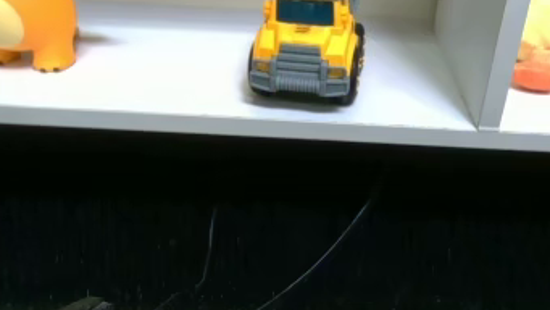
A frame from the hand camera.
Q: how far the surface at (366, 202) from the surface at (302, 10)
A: 15.3 cm
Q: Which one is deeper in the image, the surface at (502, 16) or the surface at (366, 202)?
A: The surface at (366, 202)
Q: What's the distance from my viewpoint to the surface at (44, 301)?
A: 30.5 cm
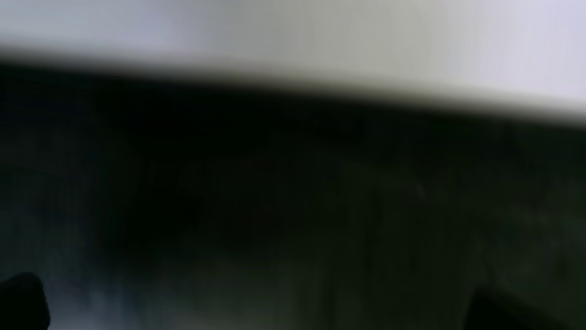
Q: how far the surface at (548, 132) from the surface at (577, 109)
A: 9.4 cm
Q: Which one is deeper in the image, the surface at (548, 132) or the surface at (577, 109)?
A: The surface at (548, 132)
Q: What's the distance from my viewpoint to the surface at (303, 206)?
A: 22.2 cm
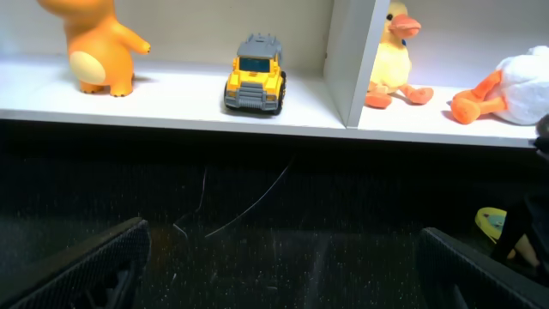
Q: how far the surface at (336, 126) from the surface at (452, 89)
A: 25.6 cm
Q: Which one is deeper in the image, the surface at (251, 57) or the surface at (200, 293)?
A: The surface at (251, 57)
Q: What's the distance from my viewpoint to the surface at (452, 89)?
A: 43.0 cm
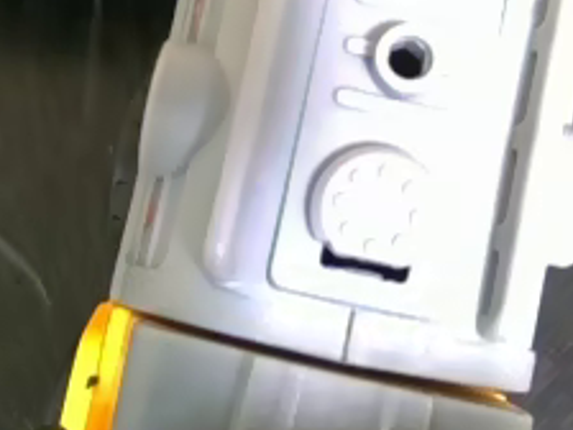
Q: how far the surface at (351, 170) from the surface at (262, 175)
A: 0.9 cm
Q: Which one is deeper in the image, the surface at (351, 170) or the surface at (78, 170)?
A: The surface at (78, 170)
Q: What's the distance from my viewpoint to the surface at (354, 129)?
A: 8.1 cm
